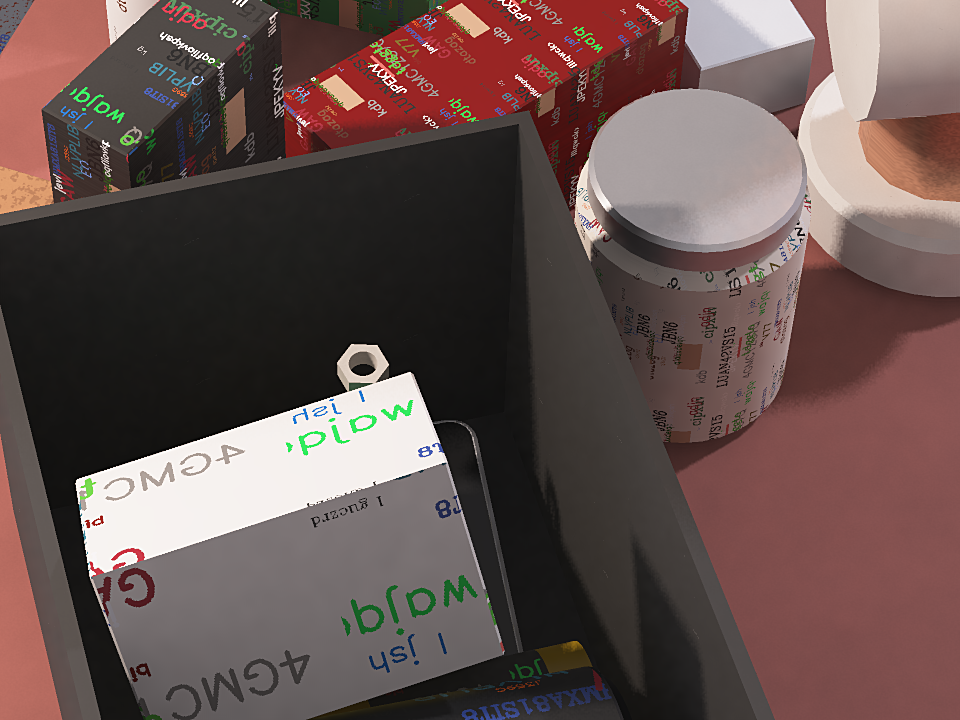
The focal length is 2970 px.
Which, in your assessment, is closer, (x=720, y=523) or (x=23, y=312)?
(x=23, y=312)

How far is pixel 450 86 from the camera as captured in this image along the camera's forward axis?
1168 mm

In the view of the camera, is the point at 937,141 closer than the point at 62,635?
No

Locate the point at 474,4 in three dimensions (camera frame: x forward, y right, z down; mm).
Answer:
(1196, -2, -143)

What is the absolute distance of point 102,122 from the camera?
3.360 feet

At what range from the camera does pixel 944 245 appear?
46.89 inches

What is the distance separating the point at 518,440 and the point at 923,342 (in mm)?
175

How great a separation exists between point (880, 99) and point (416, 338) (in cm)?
20.0

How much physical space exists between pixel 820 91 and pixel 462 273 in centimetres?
22.2

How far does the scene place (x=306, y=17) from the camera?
1.306 m

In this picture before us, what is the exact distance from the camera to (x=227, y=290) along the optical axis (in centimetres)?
106.6

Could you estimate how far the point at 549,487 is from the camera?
1.117 metres

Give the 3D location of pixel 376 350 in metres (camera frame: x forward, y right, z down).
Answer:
(1.061, -0.037, -0.003)

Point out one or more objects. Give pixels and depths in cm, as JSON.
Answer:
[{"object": "nut", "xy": [362, 356], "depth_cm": 106.4}]

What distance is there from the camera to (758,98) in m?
1.267

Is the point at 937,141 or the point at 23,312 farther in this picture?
the point at 937,141

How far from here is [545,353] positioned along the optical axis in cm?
107.6

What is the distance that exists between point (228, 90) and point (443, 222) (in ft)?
0.297
